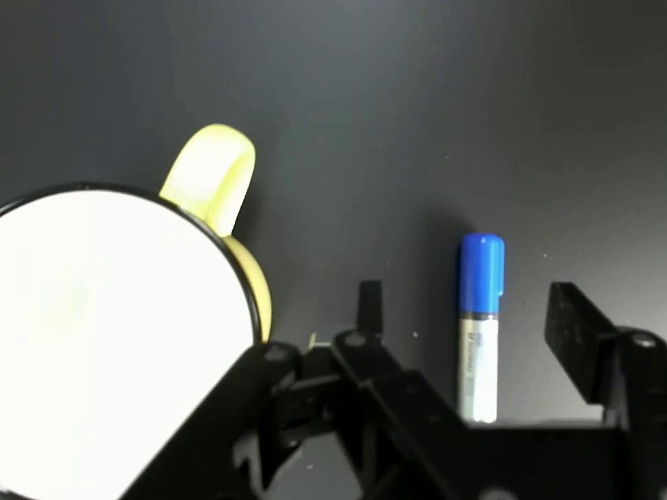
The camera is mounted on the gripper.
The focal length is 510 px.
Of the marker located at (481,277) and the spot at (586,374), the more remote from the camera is the marker located at (481,277).
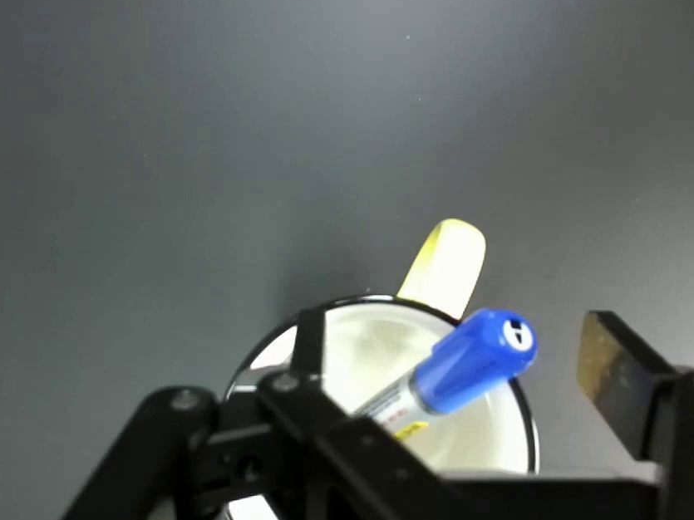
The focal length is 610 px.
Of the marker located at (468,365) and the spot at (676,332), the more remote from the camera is the spot at (676,332).
